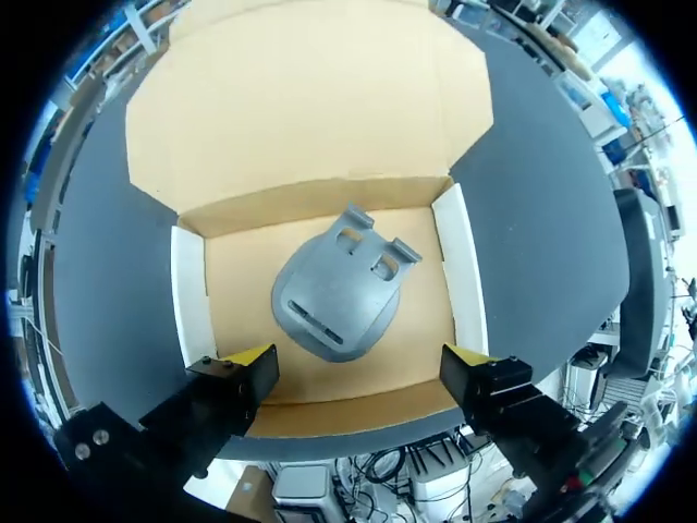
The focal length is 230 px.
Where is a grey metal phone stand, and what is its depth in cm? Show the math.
Location: (337, 289)
Edge pixels: (298, 345), (382, 236)
Size in the image = √((382 - 298)² + (345 - 236)²) = 138 px
Actual size ≈ 9.8 cm
Depth = focal length · actual size / size in the image = 230 · 9.8 / 138 = 16.3 cm
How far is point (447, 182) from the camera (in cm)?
14.9
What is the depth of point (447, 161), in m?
0.137
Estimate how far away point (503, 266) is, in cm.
18.0
